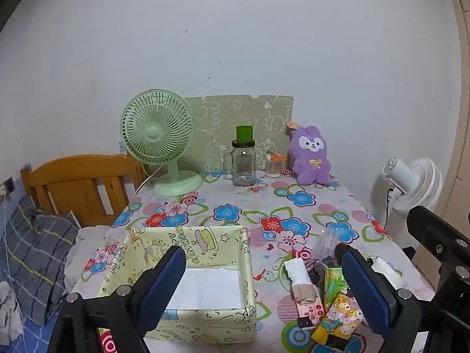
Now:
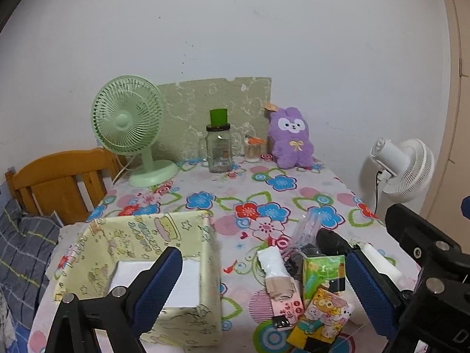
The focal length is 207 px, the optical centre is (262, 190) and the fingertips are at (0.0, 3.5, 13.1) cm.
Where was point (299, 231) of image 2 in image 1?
[319, 244]
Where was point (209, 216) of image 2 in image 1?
[247, 231]
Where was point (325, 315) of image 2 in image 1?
[343, 316]
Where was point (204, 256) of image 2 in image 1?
[247, 266]
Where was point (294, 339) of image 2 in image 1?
[317, 335]
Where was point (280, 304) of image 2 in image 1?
[304, 307]
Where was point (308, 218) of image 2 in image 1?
[327, 233]
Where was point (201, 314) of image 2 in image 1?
[249, 314]
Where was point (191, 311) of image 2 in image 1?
[242, 311]
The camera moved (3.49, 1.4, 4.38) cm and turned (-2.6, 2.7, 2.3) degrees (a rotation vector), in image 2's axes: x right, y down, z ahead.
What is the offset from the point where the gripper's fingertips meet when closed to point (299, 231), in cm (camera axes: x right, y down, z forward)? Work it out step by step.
Match in image 1: (319, 244)
Lens distortion: too large to triangulate
Estimated depth ~ 36.3 cm
Right of the camera = (x - centre x) * depth / focal length = (299 - 262) * 36.3 / 207 = 6.5 cm
Down from the camera = (y - centre y) * depth / focal length = (231 - 190) * 36.3 / 207 = 7.2 cm
From the fingertips = (right, down, depth) - fingertips = (6.5, 7.2, 36.3) - (0.0, 3.5, 13.1) = (6.5, 3.7, 23.2) cm
Would the fingertips close on that exact spot? no
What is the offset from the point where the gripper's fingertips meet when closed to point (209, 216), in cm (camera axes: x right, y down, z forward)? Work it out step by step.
Match in image 1: (247, 231)
Lens distortion: small
Without the rotation = (247, 231) rotated by (2.6, -2.7, -2.3) degrees = (239, 222)
Shift in x = 239 - 209 = 30 px
Pixels from centre = 239 - 262 = -23 px
Depth = (focal length * move right - pixels from centre * move ahead) / shift = (207 * 3.49 - (-23) * 4.38) / 30 = (722.43 - (-100.74)) / 30 = 823.17 / 30 = 27.4 cm
Right of the camera ~ -7.3 cm
Down from the camera ~ 3.5 cm
From the fingertips = (right, down, depth) - fingertips = (-7.3, 3.5, 27.4) - (0.0, 3.5, 13.1) = (-7.3, 0.0, 14.3) cm
Would the fingertips close on that exact spot? no
